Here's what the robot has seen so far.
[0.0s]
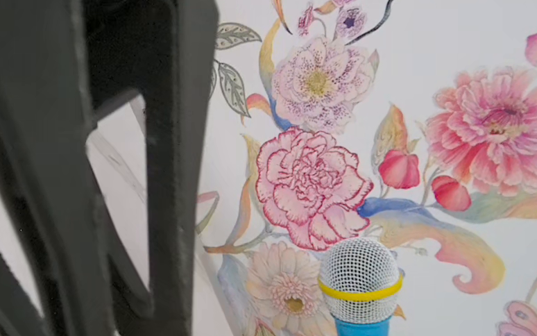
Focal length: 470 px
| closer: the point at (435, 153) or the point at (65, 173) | point at (65, 173) |
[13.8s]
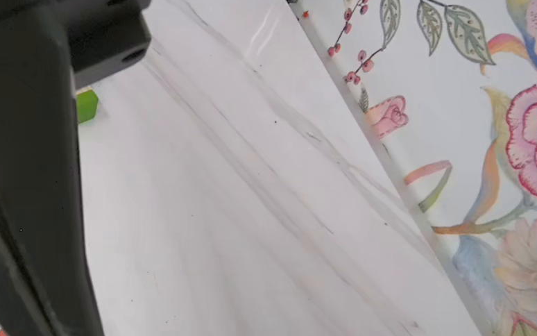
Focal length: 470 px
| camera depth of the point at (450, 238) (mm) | 679 |
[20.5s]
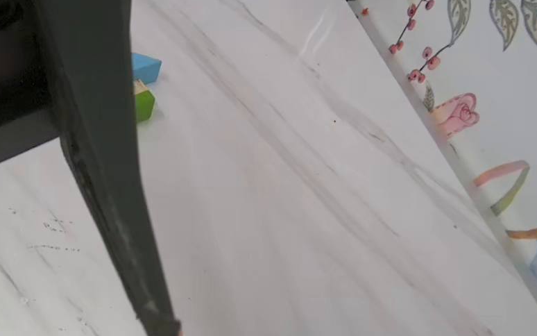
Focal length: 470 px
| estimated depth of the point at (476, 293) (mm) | 573 |
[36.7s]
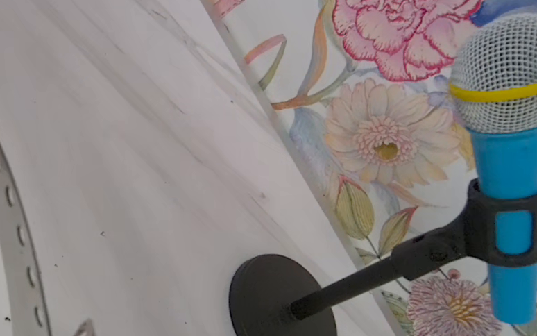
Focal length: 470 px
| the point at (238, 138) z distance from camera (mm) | 549 |
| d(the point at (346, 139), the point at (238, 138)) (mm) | 135 |
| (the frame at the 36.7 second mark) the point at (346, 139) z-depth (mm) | 616 |
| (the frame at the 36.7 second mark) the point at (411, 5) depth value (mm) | 559 |
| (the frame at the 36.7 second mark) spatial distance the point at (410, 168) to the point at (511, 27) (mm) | 300 |
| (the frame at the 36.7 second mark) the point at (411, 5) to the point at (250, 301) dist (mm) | 325 |
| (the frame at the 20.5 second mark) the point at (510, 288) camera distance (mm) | 599 |
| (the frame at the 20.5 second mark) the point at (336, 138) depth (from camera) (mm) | 637 |
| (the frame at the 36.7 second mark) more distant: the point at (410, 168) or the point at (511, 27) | point at (410, 168) |
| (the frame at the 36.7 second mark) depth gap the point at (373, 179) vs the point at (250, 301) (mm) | 176 |
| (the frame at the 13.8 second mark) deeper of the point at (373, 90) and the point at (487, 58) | point at (373, 90) |
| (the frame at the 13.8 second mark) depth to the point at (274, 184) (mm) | 579 |
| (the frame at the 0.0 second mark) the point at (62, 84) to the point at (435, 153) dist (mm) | 538 |
